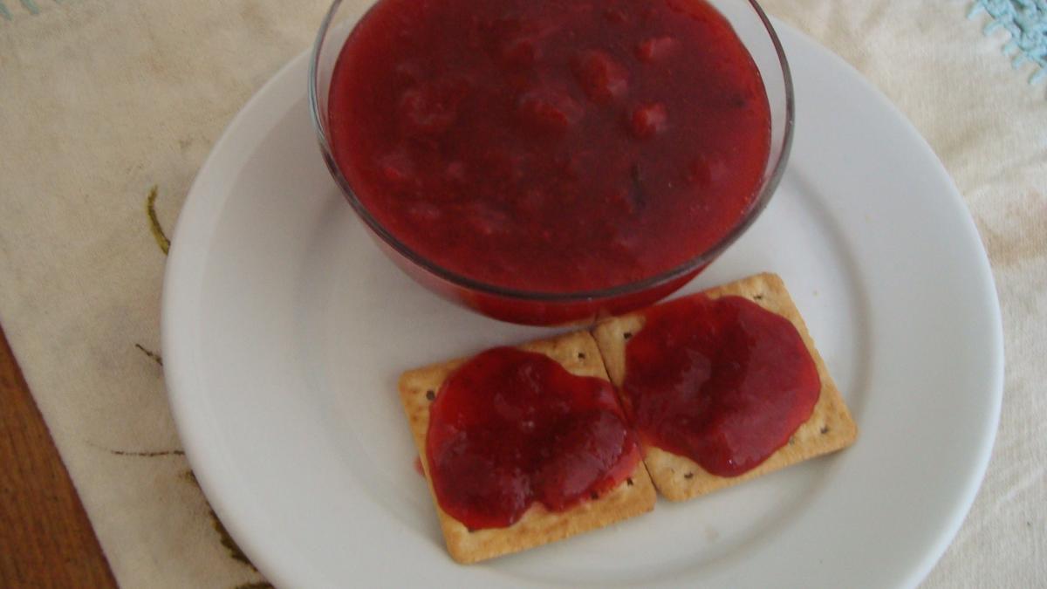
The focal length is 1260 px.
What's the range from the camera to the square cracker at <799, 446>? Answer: ~0.319 m.
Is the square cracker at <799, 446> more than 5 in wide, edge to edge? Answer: No.
